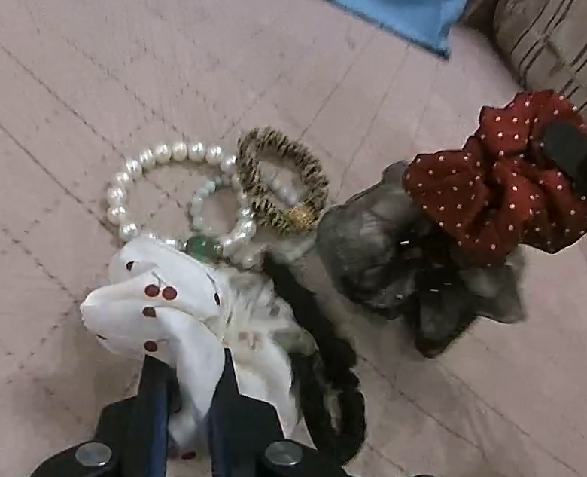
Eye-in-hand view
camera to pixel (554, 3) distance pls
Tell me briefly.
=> Depth: 499 millimetres.
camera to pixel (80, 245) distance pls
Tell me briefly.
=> Depth: 167 millimetres.
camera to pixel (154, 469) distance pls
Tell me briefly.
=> Depth: 73 millimetres.
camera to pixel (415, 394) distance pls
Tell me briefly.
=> Depth: 214 millimetres.
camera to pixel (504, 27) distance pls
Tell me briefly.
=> Depth: 575 millimetres.
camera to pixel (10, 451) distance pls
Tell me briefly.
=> Depth: 117 millimetres.
